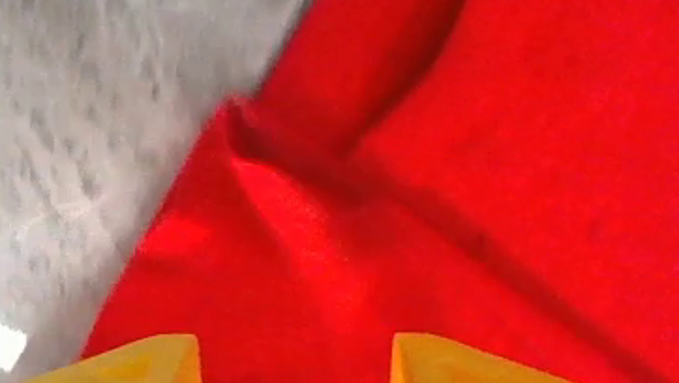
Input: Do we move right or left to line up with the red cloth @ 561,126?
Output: right
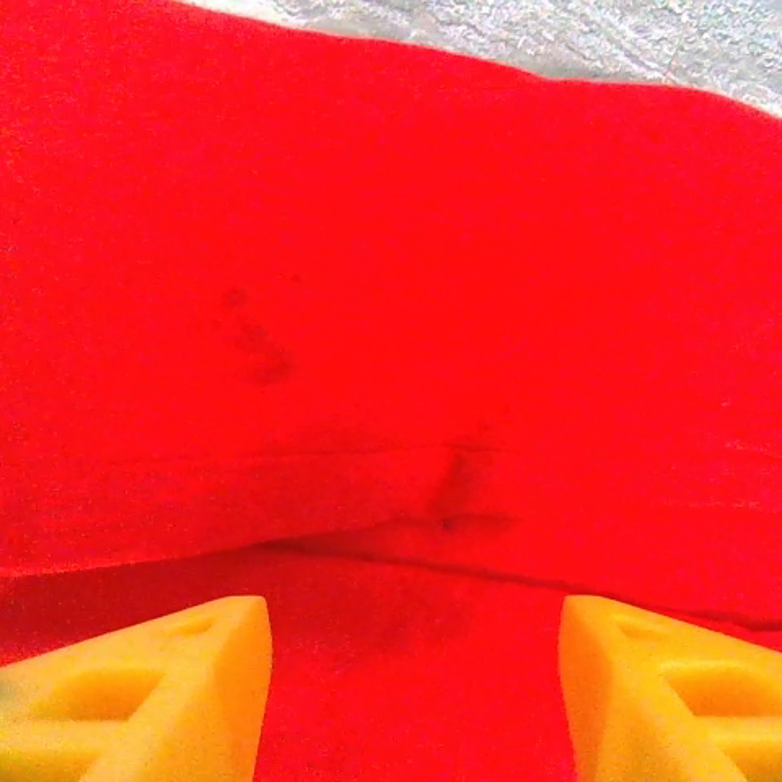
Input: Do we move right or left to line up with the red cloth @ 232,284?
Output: left
